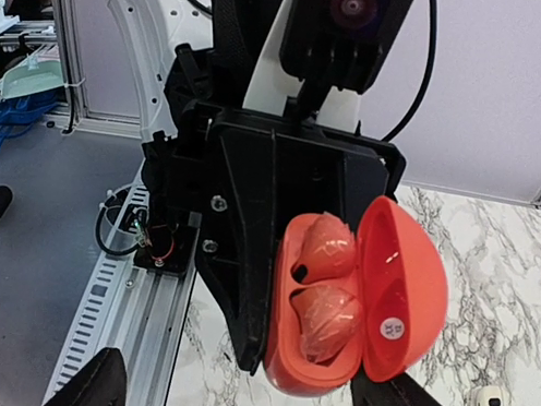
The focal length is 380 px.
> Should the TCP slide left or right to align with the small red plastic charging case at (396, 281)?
right
